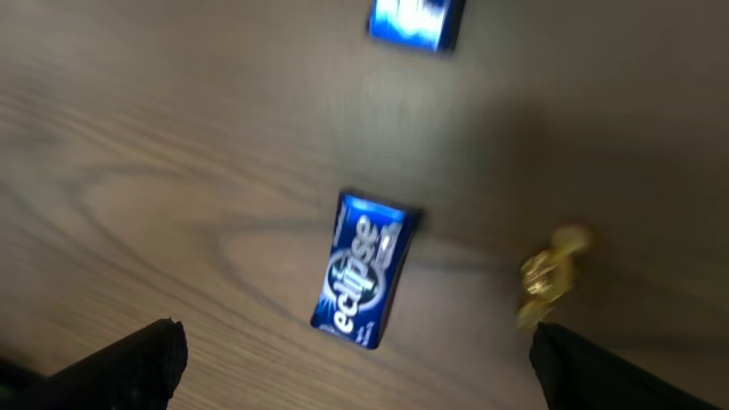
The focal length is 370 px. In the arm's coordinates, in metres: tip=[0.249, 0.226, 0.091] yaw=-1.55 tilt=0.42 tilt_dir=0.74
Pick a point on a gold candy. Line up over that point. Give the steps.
Gold candy: at (548, 273)
Where the gripper would land: (421, 231)
Error right in the picture ≈ 0.061 m
Error up in the picture ≈ -0.011 m
Picture right, in the arm's axes = (cos(yaw), sin(yaw)) = (cos(-1.55), sin(-1.55)) = (0.021, -1.000)
Picture up, in the arm's axes = (-sin(yaw), cos(yaw)) = (1.000, 0.021)
Move = error right × picture right + error up × picture up = 0.061 × (0.021, -1.000) + (-0.011) × (1.000, 0.021) = (-0.010, -0.061) m
New position = tip + move = (0.249, 0.226) + (-0.010, -0.061) = (0.239, 0.165) m
Distance to move = √((-0.010)² + (-0.061)²) = 0.062 m
Already lined up (within 0.02 m)? 0.062 ≥ 0.02, so no
